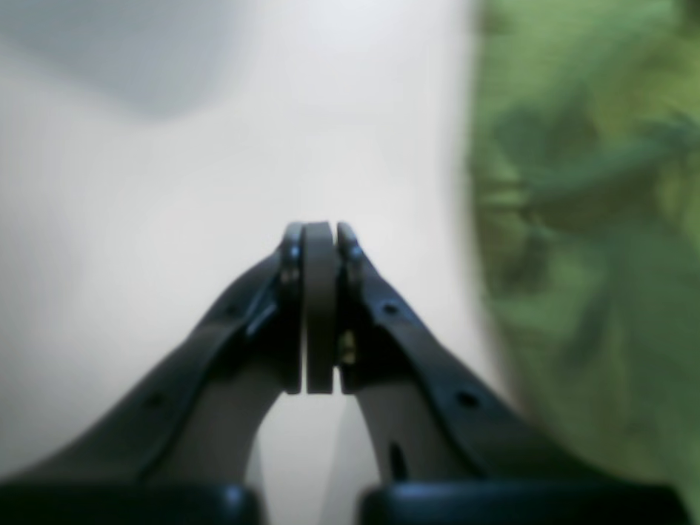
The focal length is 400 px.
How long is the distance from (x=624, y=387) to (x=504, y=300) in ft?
0.232

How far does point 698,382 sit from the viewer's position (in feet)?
0.704

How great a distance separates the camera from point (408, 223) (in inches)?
8.84

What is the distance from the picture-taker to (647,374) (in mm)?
213

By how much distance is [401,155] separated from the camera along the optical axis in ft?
0.768

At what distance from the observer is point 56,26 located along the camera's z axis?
23.2cm

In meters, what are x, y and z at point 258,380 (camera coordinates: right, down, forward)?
(-0.020, 0.026, 0.087)

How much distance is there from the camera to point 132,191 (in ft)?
0.696

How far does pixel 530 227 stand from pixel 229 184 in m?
0.167

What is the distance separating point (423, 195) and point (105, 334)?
0.183 m

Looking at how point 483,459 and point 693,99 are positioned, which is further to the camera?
point 693,99

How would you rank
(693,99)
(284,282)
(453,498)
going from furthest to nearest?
(693,99) > (284,282) > (453,498)

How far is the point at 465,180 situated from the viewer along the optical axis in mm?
233

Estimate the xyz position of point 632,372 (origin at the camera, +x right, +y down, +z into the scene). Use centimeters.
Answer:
(14.1, 5.5, 21.3)

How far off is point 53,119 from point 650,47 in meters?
0.366

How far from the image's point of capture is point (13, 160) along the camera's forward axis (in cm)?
21.0

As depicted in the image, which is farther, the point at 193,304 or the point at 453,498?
the point at 193,304

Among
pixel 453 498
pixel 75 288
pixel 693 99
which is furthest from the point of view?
pixel 693 99

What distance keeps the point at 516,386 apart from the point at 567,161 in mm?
130

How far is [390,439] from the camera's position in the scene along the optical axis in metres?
0.081

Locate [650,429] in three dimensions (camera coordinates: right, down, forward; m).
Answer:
(0.146, 0.082, 0.207)

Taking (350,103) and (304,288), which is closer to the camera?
(304,288)

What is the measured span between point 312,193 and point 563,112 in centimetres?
15.7
